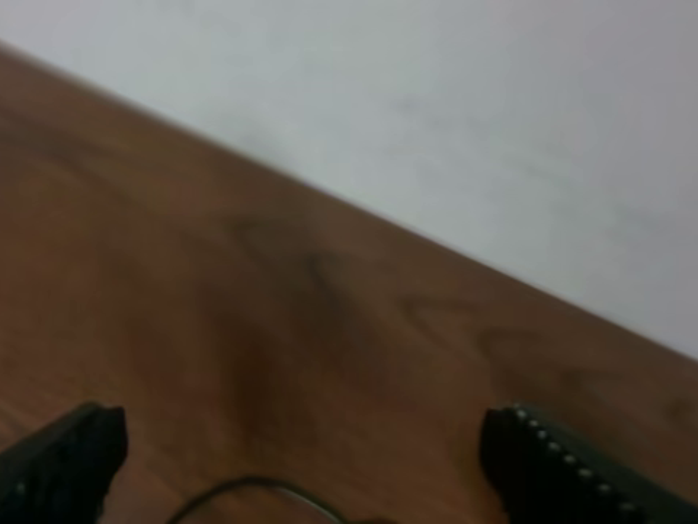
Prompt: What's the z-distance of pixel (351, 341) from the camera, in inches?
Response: 17.9 in, roughly.

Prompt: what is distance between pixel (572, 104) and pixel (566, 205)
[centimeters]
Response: The distance is about 11.3 cm.

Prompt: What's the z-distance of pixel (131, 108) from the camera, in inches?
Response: Approximately 20.1 in.

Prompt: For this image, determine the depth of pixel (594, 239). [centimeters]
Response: Roughly 51.3 cm from the viewpoint.

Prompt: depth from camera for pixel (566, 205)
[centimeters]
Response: Close to 48.9 cm.

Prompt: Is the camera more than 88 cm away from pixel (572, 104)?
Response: No

